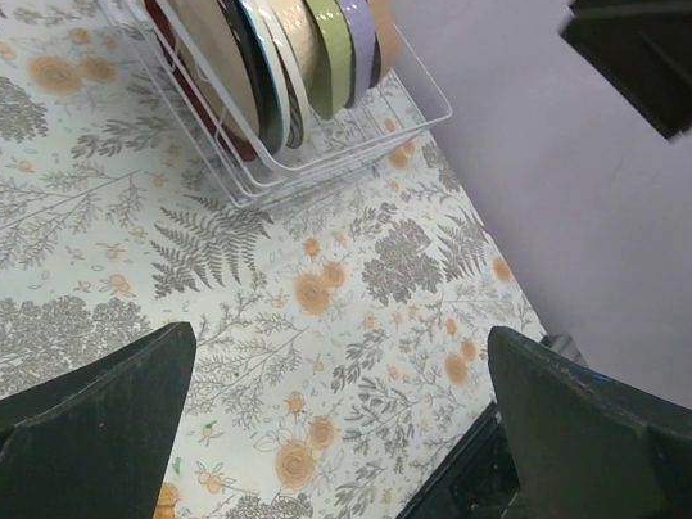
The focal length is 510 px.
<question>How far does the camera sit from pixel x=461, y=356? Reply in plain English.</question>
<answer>Approximately 25.3 inches.</answer>
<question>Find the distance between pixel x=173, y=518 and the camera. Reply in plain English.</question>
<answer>Estimated at 13.3 inches.</answer>
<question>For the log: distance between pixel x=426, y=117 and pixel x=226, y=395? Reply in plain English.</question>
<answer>About 23.0 inches.</answer>
